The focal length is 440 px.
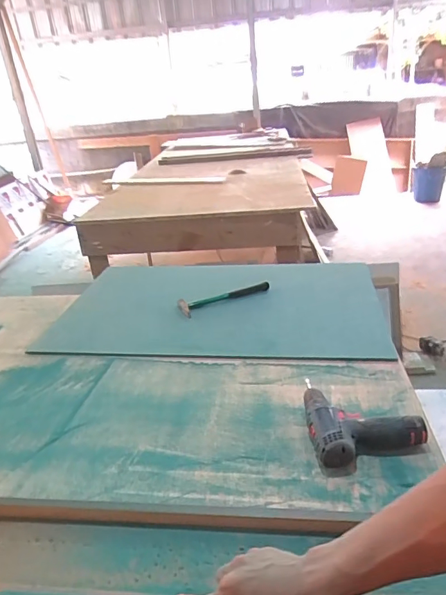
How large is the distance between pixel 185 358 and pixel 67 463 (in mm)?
344

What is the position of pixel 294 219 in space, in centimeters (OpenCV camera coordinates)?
(33.3, -36.6, 205.0)

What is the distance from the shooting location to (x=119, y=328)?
1.11 meters

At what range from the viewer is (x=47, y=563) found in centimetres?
58.8

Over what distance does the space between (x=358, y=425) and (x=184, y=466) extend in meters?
0.30

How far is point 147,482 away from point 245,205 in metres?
1.61

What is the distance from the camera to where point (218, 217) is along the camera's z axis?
80.51 inches

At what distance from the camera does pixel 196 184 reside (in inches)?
102.92

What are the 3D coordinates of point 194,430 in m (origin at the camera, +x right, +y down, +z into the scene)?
(-0.053, 0.247, 0.813)

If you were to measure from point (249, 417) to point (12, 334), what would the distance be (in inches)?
28.72

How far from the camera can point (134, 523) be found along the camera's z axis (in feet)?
2.09

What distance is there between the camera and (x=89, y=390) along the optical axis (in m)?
0.95

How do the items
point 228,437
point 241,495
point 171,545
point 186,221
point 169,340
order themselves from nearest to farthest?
point 171,545
point 241,495
point 228,437
point 169,340
point 186,221

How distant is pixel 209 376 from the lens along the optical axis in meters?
0.96

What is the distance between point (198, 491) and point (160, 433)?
16.0cm

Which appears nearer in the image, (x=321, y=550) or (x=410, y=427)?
(x=321, y=550)

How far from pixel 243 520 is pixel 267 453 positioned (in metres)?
0.16

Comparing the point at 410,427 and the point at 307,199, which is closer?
the point at 410,427

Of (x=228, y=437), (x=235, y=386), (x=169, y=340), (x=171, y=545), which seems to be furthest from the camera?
(x=169, y=340)

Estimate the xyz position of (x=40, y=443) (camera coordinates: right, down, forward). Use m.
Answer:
(-0.339, 0.271, 0.811)

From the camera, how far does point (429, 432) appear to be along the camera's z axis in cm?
73.6

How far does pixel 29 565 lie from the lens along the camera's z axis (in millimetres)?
585

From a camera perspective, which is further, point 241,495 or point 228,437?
point 228,437
